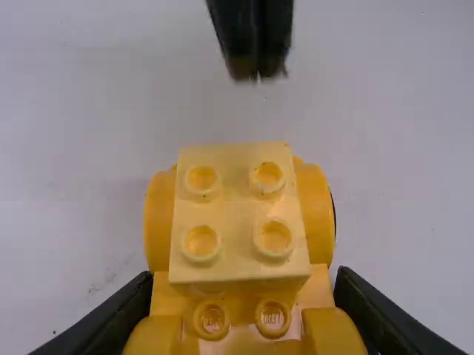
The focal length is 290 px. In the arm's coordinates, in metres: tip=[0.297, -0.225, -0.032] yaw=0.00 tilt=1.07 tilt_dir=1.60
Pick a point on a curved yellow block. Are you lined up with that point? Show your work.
Curved yellow block: at (315, 195)
Where the gripper would land, going straight down: (244, 285)
Error right in the picture ≈ 0.023 m
Error up in the picture ≈ 0.019 m
Picture right, in the arm's axes = (cos(yaw), sin(yaw)) = (cos(0.00), sin(0.00)) = (1.000, 0.000)
Picture up, in the arm's axes = (-sin(yaw), cos(yaw)) = (0.000, 1.000)
Move = error right × picture right + error up × picture up = 0.023 × (1.000, 0.000) + 0.019 × (0.000, 1.000) = (0.023, 0.019) m
Target = tip + move = (0.297, -0.225) + (0.023, 0.019) = (0.320, -0.206) m
Length of the move = √(0.023² + 0.019²) = 0.030 m
Lined up (within 0.02 m)? 0.030 ≥ 0.02, so no
